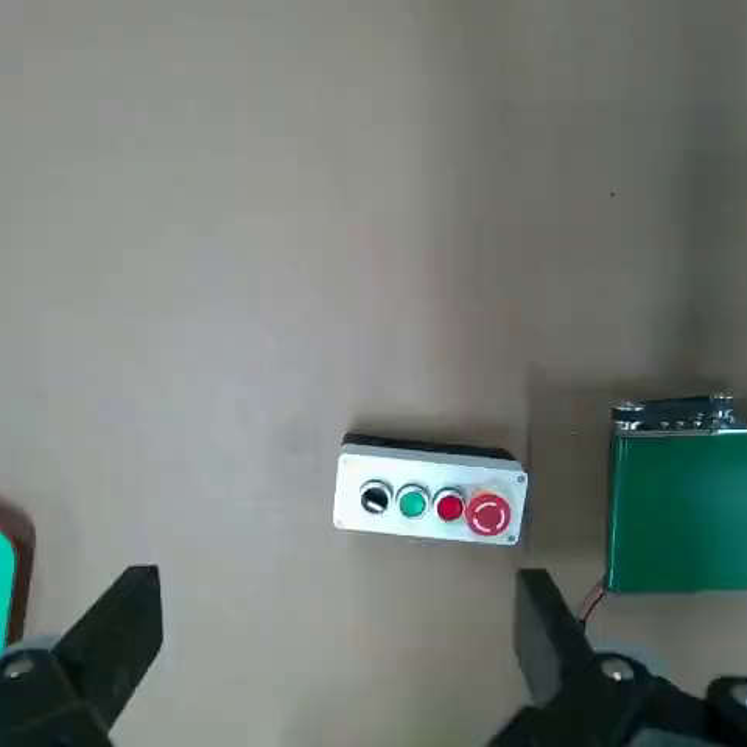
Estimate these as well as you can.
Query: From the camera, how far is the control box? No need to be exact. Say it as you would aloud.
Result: Fifty-three centimetres.
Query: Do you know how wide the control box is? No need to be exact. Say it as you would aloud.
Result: Nine centimetres.
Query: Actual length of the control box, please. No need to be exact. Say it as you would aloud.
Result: Seventeen centimetres.
